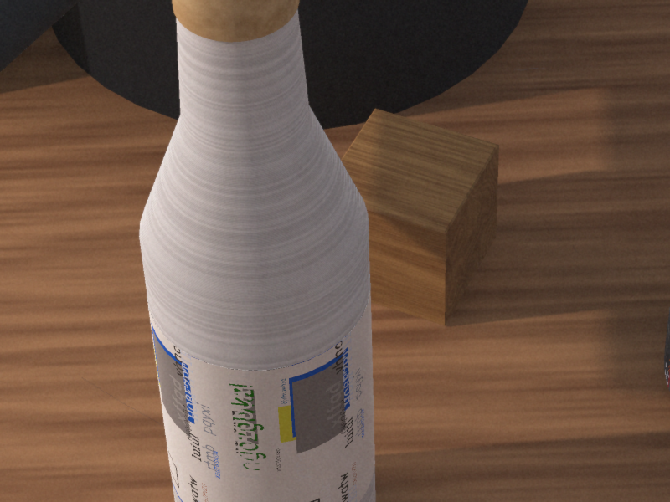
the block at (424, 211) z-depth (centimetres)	70
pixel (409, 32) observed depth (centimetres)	78
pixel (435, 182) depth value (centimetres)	71
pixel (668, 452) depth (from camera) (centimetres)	69
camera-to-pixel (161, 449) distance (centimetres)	70
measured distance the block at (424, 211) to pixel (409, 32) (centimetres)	10
